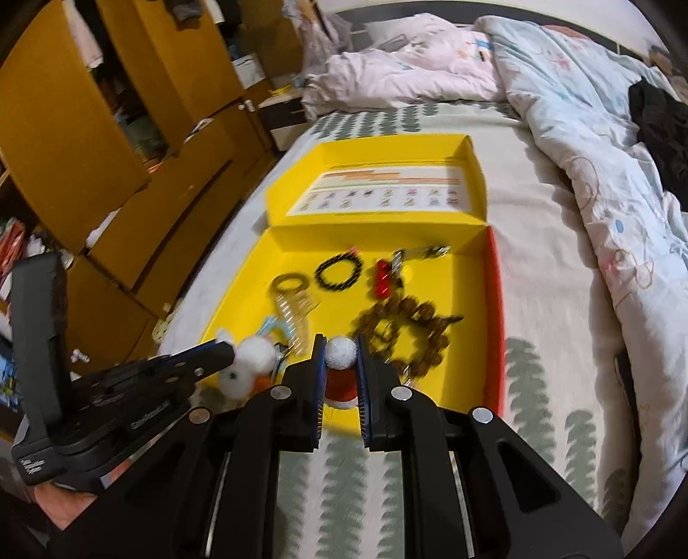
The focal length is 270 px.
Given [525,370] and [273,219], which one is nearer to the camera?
[525,370]

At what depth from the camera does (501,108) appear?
578 mm

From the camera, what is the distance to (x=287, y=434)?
0.205ft

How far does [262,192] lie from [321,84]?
1.736ft

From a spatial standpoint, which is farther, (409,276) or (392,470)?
(409,276)

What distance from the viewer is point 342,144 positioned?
1.745ft

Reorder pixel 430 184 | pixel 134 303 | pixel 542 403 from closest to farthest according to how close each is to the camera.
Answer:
pixel 542 403
pixel 430 184
pixel 134 303

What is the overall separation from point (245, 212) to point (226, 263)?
0.518ft

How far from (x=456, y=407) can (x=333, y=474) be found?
138mm

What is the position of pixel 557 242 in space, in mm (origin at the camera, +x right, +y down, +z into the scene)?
(321, -50, 291)

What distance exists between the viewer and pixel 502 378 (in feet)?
0.569

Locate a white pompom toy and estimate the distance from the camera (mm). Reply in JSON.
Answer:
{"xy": [250, 363], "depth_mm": 189}

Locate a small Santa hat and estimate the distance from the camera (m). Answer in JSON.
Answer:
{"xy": [341, 370], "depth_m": 0.109}

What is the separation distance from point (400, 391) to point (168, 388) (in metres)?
0.103

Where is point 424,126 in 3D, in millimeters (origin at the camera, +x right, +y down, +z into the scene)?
(218, -385, 582)

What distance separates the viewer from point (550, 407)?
0.181 meters

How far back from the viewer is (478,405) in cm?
20.9

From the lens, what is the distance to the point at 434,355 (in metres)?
0.236

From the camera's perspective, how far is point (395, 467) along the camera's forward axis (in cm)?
19.9
